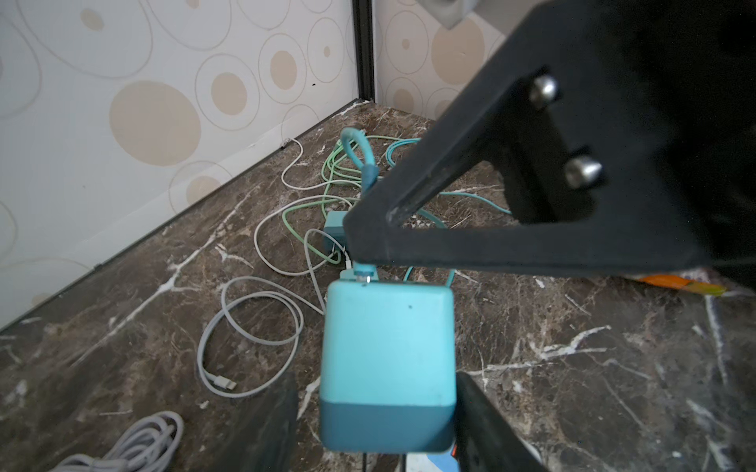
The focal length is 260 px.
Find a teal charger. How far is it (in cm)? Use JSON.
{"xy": [390, 366], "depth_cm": 7.5}
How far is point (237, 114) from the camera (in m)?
0.444
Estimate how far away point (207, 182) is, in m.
0.444
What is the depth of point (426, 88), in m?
0.577
